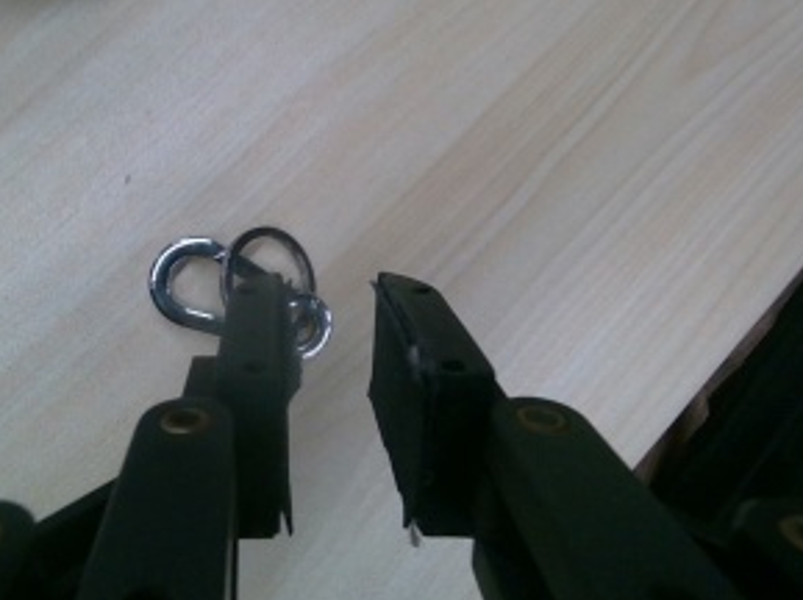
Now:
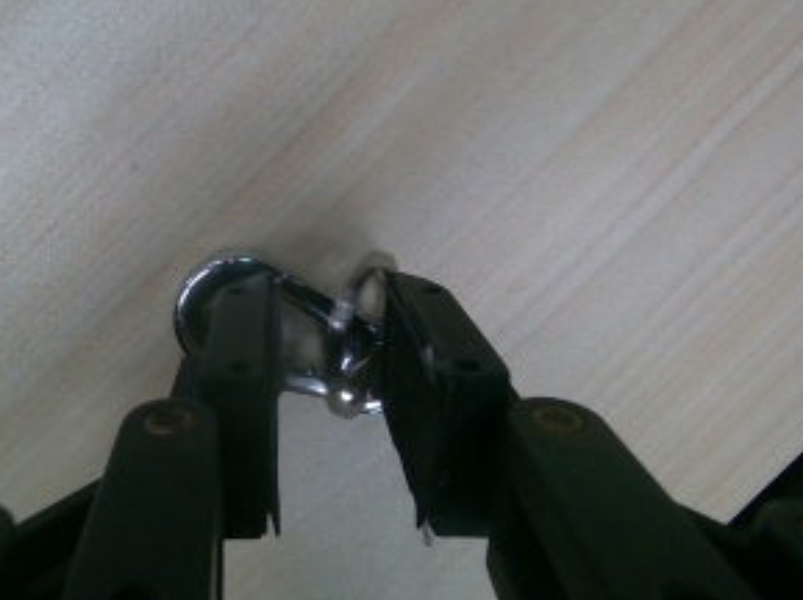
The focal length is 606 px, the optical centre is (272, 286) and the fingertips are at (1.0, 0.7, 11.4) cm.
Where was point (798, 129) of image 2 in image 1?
[626, 144]
